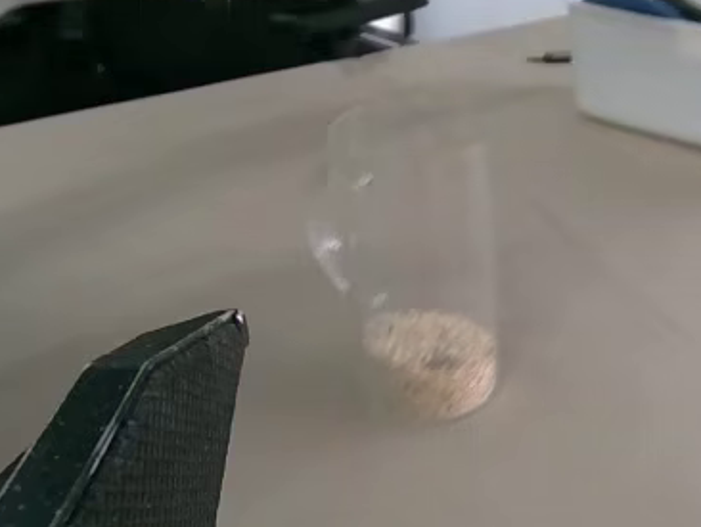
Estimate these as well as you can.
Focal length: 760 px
From the camera, how far is point 202,428? A rough figure will do. Tell me briefly. The depth is 9cm.
What is the true 3D distance from point 83,487 to point 590,96? A rough figure will do. Tell me briefly. Looks like 53cm.
How much larger is the depth of point 447,60 than that of point 50,478? A rough figure will do. Tell me briefly. 66cm, approximately.
Calculate the distance from point 69,470 to point 202,428. A rough figure will do. Tell me briefly. About 2cm apart.
Let me know how far beyond point 83,487 point 590,96 sits along the viewing direction. A rough figure will do. Tell me briefly. by 48cm
Depth to point 575,2, please. A rough figure will do. Tell me briefly. Maybe 51cm.
